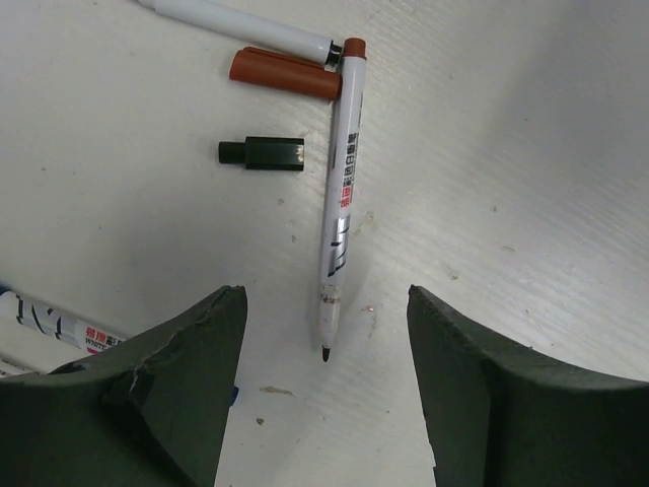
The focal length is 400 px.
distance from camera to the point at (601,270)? 0.198 meters
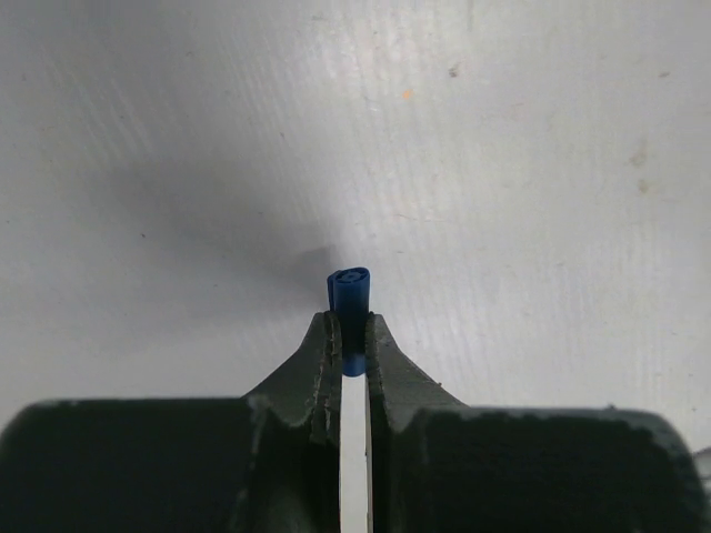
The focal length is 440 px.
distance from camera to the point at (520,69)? 0.139 meters
